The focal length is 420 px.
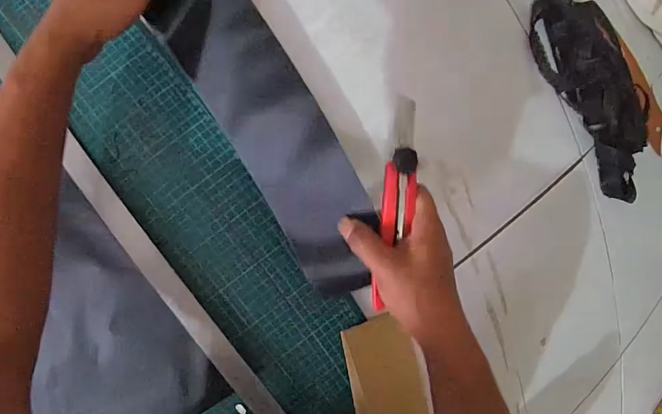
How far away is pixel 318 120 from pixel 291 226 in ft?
0.321

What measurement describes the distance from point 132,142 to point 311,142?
0.181 meters

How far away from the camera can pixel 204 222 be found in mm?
397

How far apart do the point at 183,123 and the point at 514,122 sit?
0.419m

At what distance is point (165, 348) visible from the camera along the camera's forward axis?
37.9 centimetres

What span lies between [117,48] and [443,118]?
37.1 centimetres

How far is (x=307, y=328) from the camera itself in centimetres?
43.4

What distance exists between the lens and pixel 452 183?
1.615 ft

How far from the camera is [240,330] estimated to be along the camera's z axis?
40.9 centimetres

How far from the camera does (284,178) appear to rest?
0.348m

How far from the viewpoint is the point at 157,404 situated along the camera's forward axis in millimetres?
377

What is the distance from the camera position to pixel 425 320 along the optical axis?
0.988 ft

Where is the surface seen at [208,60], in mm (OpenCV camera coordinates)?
(-93, -125, 319)

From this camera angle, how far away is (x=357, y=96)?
45.7 centimetres

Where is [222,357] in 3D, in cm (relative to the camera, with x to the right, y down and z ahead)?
(-11.0, 15.4, 39.5)

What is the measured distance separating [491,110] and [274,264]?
34.6 centimetres

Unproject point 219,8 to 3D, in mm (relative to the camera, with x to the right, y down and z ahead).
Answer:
(-80, -170, 313)
